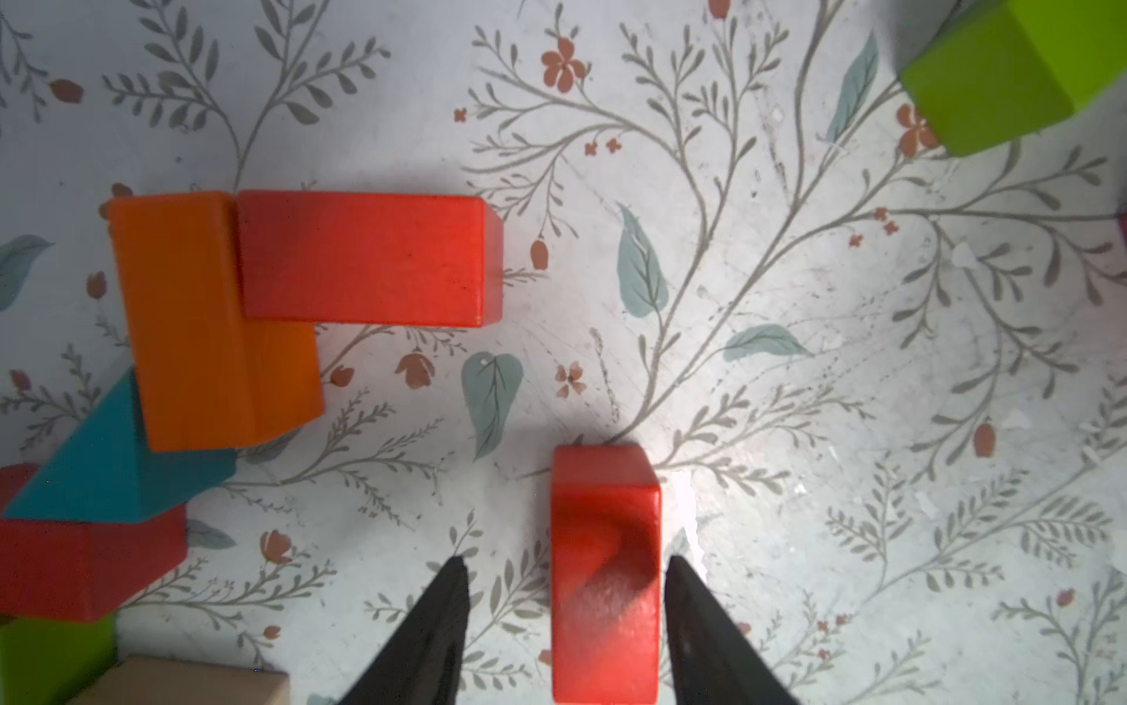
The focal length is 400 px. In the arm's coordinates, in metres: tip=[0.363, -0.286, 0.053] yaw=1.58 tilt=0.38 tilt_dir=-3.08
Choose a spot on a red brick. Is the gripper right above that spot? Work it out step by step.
Red brick: pixel (603, 550)
Going straight down, the gripper lands at: (564, 561)
Offset right in the image ≈ 0.010 m
Offset up in the image ≈ 0.003 m
Image right, in the arm's axes = (cos(yaw), sin(yaw)) = (cos(1.58), sin(1.58)) = (-0.009, 1.000)
Image up, in the arm's axes = (-sin(yaw), cos(yaw)) = (-1.000, -0.009)
Move = offset right · image right + offset up · image up = 0.010 · (-0.009, 1.000) + 0.003 · (-1.000, -0.009) = (-0.003, 0.010) m
Target = tip + move = (0.363, -0.286) + (-0.003, 0.010) = (0.360, -0.276) m
Length of the move = √((-0.003)² + 0.010²) = 0.010 m
Lined up (within 0.02 m)? 0.010 < 0.02, so yes
